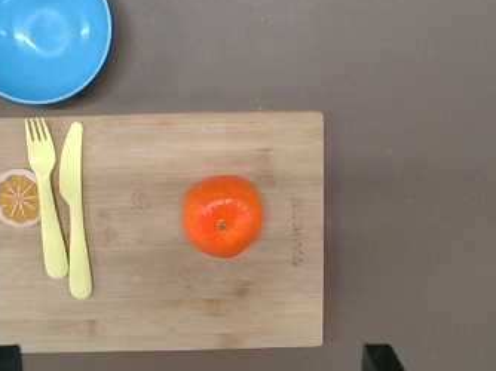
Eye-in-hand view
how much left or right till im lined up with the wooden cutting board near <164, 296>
Left by 0.056 m

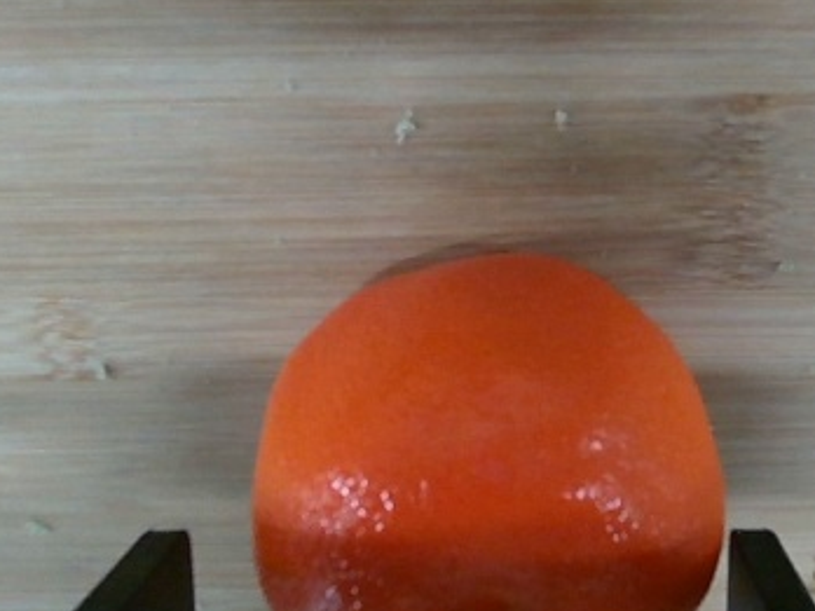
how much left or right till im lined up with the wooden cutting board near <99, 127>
Left by 0.060 m

